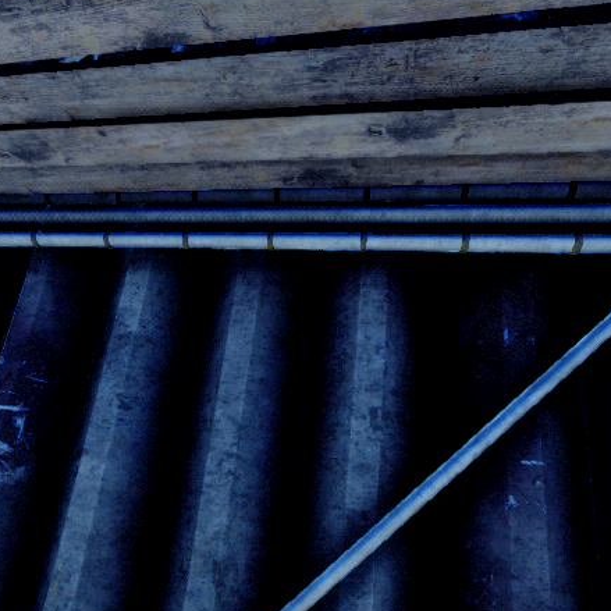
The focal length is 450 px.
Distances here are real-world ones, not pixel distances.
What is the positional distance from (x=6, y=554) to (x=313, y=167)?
1874mm

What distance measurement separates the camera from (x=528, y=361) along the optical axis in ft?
5.26

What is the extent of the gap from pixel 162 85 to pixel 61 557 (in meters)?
1.60

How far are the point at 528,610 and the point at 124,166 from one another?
1984 mm

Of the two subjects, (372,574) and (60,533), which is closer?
(372,574)

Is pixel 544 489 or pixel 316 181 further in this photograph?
pixel 316 181

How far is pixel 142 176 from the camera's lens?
173 cm

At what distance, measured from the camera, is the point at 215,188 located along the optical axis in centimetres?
177

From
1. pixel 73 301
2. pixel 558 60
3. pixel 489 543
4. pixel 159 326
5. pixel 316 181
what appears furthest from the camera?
pixel 73 301

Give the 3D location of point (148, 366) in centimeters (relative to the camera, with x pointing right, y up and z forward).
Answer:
(-66, -26, 177)

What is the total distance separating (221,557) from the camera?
1.39 metres

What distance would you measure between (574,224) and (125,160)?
69.8 inches

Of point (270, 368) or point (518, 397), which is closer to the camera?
point (518, 397)

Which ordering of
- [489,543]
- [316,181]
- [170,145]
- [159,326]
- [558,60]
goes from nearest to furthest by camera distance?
[558,60] < [489,543] < [170,145] < [316,181] < [159,326]

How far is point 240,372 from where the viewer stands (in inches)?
65.7

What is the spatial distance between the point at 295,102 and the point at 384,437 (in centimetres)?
110

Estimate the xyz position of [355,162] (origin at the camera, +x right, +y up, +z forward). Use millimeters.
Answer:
(157, 473, 1609)

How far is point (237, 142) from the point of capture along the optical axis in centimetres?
152

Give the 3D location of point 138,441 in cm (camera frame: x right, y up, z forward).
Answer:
(-67, -54, 165)

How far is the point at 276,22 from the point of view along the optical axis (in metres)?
1.21

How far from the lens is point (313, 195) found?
72.3 inches

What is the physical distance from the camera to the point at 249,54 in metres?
1.27

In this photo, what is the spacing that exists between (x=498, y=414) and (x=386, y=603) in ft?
2.30
